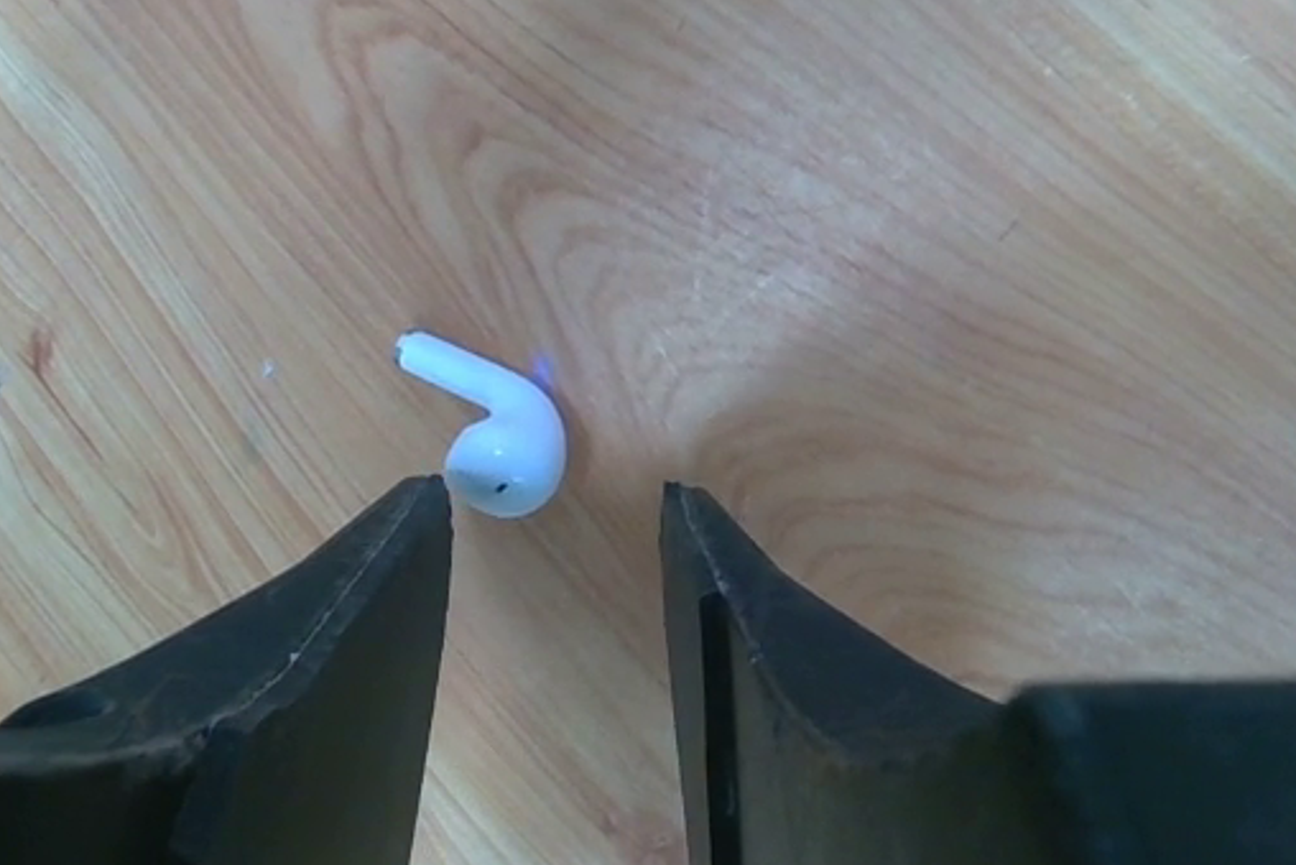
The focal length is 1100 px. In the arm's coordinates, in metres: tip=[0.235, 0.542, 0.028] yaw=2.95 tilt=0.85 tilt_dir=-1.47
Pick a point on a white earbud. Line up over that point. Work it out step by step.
White earbud: pixel (501, 460)
Where the gripper would land: (577, 492)
Gap right in the picture: about -0.008 m
Gap up in the picture: about 0.006 m
Picture right, in the arm's axes = (cos(yaw), sin(yaw)) = (cos(2.95), sin(2.95)) = (-0.982, 0.190)
Picture up, in the arm's axes = (-sin(yaw), cos(yaw)) = (-0.190, -0.982)
Move = gap right * picture right + gap up * picture up = -0.008 * (-0.982, 0.190) + 0.006 * (-0.190, -0.982) = (0.007, -0.007) m
Goal = tip + move = (0.235, 0.542) + (0.007, -0.007) = (0.242, 0.535) m
Length of the move = sqrt(0.007^2 + (-0.007)^2) = 0.010 m
Already lined up (within 0.02 m)? 0.010 < 0.02, so yes
